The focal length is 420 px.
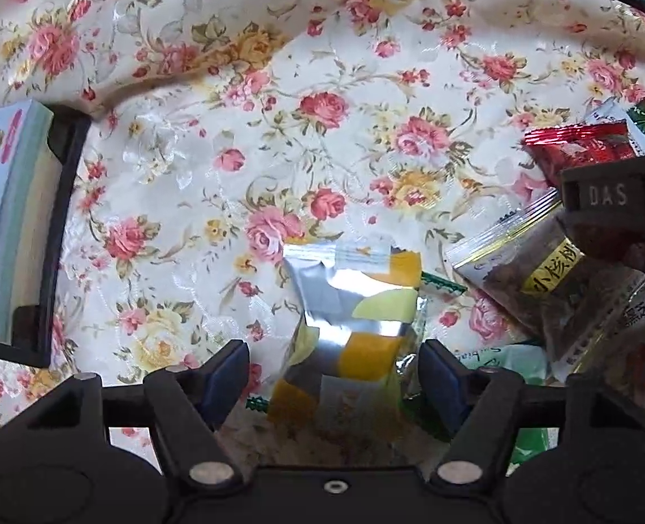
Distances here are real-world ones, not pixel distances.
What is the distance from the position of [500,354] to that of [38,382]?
0.233 meters

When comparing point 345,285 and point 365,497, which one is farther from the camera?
point 345,285

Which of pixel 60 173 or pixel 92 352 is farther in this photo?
pixel 60 173

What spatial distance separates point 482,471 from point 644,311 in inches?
6.20

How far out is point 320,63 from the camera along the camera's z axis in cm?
22.2

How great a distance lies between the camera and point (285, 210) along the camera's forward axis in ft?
0.653

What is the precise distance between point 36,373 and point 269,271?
14.6 centimetres

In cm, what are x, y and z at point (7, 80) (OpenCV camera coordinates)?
(-20.2, -11.3, 19.4)

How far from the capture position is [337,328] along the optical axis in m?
0.144

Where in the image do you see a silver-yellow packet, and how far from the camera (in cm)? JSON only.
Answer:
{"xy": [356, 317], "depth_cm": 14.4}

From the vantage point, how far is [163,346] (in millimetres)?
187

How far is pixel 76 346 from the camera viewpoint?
0.186 meters

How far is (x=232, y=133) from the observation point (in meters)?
0.212

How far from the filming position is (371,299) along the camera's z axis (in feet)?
0.478

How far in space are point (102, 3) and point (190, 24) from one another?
0.200 ft

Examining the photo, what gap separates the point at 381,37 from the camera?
0.721 feet

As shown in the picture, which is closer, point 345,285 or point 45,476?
point 45,476

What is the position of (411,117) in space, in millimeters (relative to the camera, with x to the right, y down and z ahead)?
(46, -76, 210)
